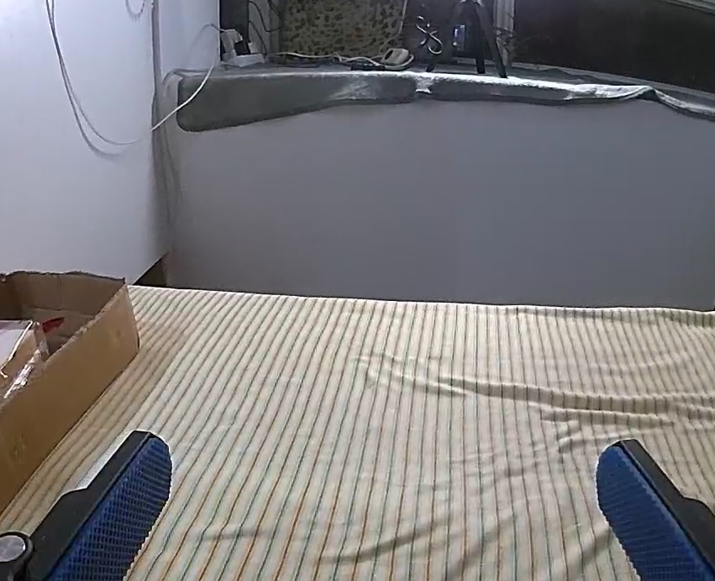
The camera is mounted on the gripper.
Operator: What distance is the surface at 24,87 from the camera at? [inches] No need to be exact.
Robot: 20 in
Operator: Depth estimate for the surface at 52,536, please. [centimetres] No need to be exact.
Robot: 7 cm
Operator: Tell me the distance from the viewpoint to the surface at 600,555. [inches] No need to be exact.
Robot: 9 in
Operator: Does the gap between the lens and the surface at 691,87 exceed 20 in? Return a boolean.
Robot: true
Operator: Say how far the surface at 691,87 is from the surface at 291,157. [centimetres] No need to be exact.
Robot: 135 cm
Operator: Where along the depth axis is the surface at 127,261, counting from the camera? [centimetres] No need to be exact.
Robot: 80 cm
